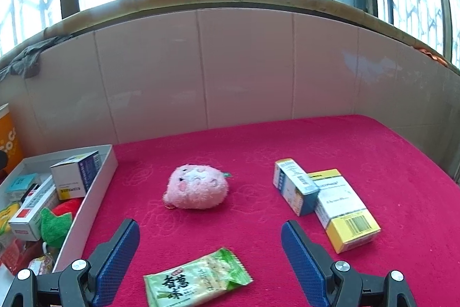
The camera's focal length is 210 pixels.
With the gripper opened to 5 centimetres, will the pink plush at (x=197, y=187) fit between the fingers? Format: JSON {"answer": false}
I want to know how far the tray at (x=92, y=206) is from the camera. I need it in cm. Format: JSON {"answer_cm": 24.7}
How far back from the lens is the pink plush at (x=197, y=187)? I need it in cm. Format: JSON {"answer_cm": 23.7}
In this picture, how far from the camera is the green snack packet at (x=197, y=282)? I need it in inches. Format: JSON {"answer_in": 6.7}
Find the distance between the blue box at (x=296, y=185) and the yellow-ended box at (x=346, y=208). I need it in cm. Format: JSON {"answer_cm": 6.7}
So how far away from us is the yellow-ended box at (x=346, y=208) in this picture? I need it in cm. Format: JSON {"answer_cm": 20.3}
